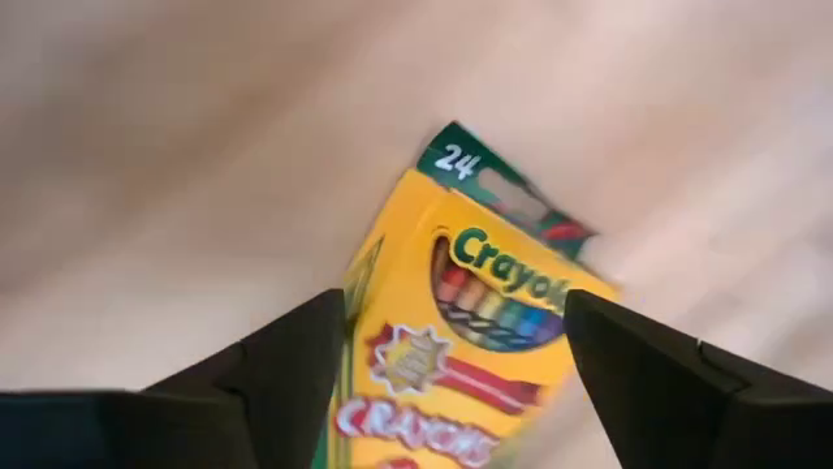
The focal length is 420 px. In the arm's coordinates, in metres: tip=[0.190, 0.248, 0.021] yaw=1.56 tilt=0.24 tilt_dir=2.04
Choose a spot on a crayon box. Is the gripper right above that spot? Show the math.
Crayon box: at (464, 271)
Going straight down, the gripper lands at: (441, 288)
Error right in the image ≈ 0.007 m
Error up in the image ≈ 0.004 m
Image right, in the arm's axes = (cos(yaw), sin(yaw)) = (cos(1.56), sin(1.56)) = (0.011, 1.000)
Image up, in the arm's axes = (-sin(yaw), cos(yaw)) = (-1.000, 0.011)
Move = error right × image right + error up × image up = 0.007 × (0.011, 1.000) + 0.004 × (-1.000, 0.011) = (-0.004, 0.007) m
Target = tip + move = (0.190, 0.248) + (-0.004, 0.007) = (0.186, 0.255) m
Length of the move = √((-0.004)² + 0.007²) = 0.008 m
Lined up (within 0.02 m)? 0.008 < 0.02, so yes
